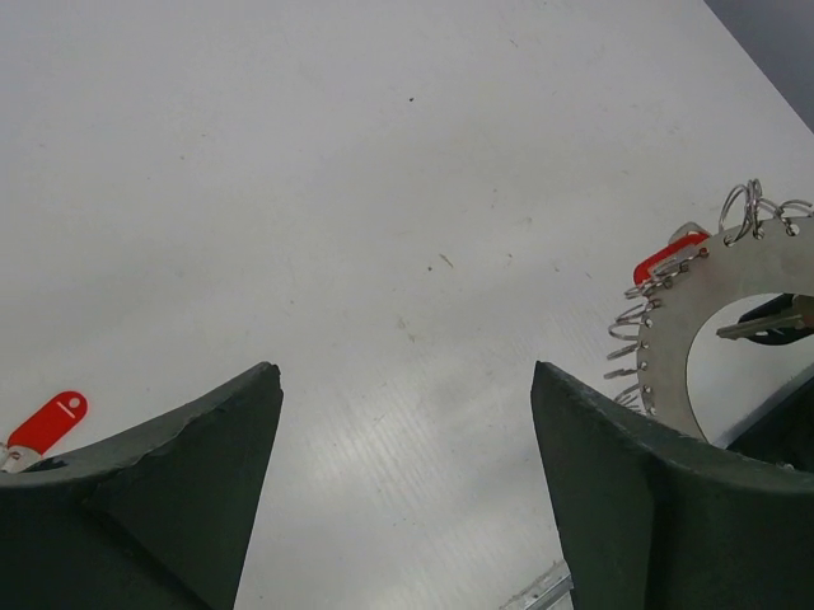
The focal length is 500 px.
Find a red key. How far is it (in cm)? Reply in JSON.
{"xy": [64, 412], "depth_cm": 30.8}
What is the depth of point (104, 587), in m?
0.07
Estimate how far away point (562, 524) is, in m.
0.12
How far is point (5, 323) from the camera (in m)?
0.32
